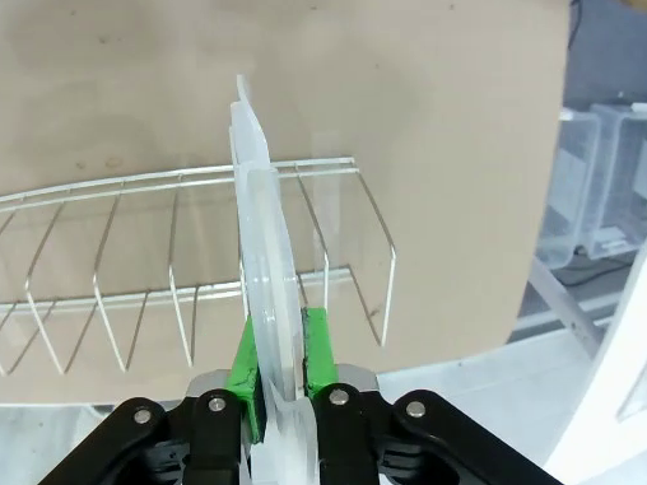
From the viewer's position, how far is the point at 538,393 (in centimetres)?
158.3

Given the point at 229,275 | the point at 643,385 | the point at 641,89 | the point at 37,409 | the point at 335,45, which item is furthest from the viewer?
the point at 37,409

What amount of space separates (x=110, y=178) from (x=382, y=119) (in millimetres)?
176

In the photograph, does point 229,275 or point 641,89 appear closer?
point 229,275

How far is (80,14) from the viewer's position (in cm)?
22.2

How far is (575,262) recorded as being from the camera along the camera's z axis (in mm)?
1591

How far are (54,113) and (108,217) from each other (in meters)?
0.08

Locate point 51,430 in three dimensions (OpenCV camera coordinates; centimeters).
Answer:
(-99.7, 70.0, 140.4)

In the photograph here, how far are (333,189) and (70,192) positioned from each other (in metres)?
0.17

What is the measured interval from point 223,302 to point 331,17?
20.8 cm

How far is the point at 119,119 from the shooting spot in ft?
0.84

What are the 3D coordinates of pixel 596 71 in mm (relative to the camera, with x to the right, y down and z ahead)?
(869, -536, 1220)

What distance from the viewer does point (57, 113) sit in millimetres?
246

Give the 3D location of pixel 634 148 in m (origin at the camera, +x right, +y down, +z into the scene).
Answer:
(1.094, -0.327, 1.344)

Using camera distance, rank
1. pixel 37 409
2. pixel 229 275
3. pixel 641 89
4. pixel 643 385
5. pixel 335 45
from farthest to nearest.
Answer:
pixel 37 409, pixel 641 89, pixel 643 385, pixel 229 275, pixel 335 45

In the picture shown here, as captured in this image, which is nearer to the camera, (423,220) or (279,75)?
(279,75)

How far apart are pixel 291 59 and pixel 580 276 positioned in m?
1.74

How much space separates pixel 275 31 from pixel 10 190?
8.01 inches

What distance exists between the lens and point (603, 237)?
4.874 feet

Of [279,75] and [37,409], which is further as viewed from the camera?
[37,409]

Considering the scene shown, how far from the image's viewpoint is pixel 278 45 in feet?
0.82

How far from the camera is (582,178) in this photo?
1307mm

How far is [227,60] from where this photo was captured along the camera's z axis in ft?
0.82
